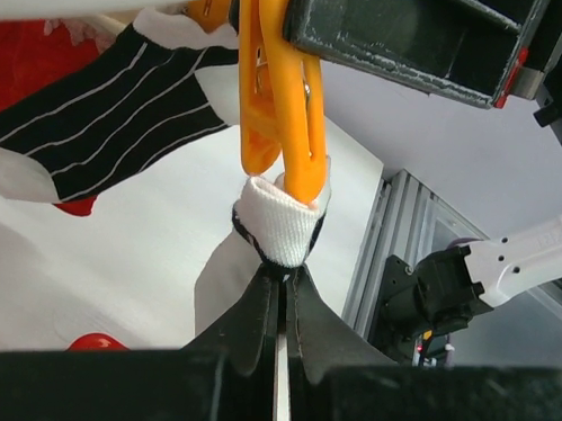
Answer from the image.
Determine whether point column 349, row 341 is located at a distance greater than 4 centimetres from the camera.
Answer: yes
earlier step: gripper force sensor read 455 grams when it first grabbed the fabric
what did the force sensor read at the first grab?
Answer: 455 grams
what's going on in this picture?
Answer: a dark gripper is holding white ribbed fabric just below a pair of orange fingers, with a black and white striped sock and something red on the left and a white and black robot arm on the right.
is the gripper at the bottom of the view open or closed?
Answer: closed on some fabric
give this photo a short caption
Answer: a robot gripper's dark fingers pinch a piece of white ribbed fabric near some orange gripper fingers, with a striped sock off to the side.
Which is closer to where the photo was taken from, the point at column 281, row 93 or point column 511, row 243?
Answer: point at column 281, row 93
